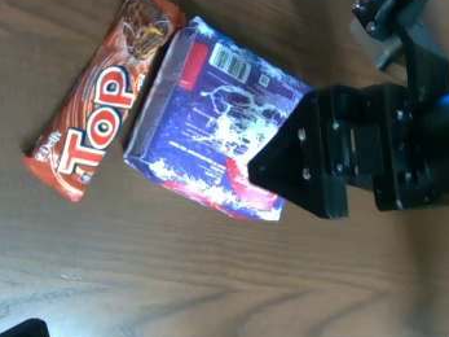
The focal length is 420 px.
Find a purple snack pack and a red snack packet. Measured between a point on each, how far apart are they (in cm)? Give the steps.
Purple snack pack: at (223, 99), depth ≈ 31.6 cm
Red snack packet: at (70, 148), depth ≈ 30.2 cm
Difference across the image ≈ 11.6 cm
Depth difference = 31.6 - 30.2 = 1.4 cm
Total distance = √(difference across the image² + depth difference²) = √(11.6² + 1.4²) = 11.7 cm
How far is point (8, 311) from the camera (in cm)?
31.0
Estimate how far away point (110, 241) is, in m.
0.340
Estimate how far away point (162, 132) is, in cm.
30.1
